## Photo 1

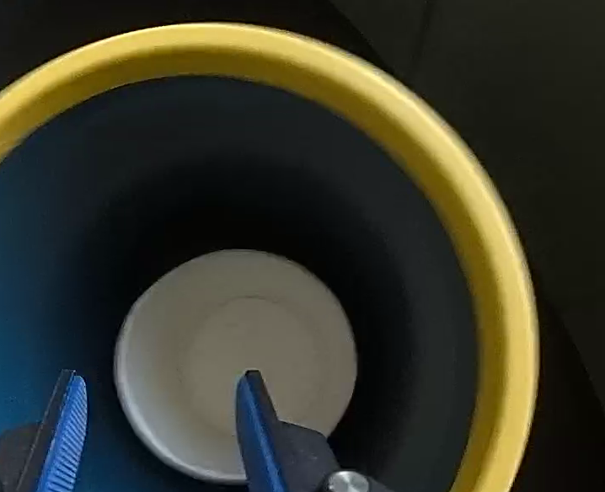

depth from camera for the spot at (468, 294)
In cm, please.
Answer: approx. 15.6 centimetres
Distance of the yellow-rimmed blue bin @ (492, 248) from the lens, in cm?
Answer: approx. 14.5 centimetres
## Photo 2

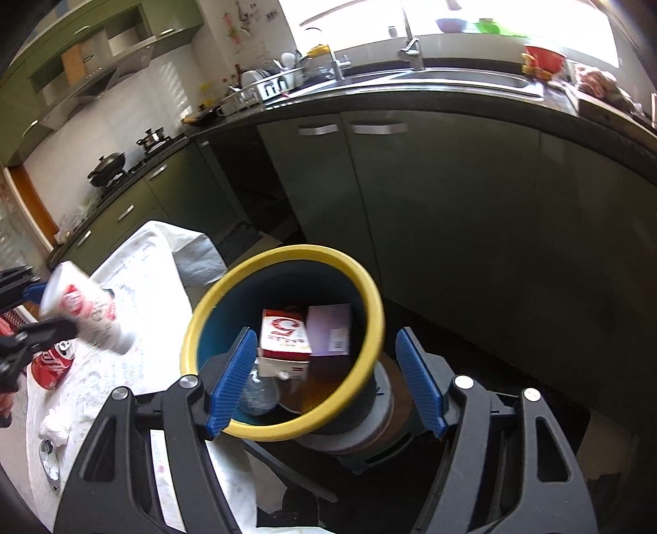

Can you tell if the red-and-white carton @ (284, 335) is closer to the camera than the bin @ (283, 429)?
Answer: no
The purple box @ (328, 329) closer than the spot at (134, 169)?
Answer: yes
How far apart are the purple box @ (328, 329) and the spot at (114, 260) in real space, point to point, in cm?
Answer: approx. 44.7 centimetres
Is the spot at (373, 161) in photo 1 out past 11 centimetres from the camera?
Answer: yes
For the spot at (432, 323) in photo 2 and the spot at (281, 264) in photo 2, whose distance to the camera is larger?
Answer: the spot at (432, 323) in photo 2
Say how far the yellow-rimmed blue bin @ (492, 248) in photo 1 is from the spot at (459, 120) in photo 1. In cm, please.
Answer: approx. 59.5 centimetres
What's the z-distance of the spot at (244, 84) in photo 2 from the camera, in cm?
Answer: approx. 113.1 centimetres
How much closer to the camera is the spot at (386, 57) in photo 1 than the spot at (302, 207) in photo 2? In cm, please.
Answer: 12.9 centimetres
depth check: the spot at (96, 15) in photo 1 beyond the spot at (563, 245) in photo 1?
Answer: yes
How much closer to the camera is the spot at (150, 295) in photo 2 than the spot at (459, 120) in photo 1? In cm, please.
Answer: 41.5 centimetres
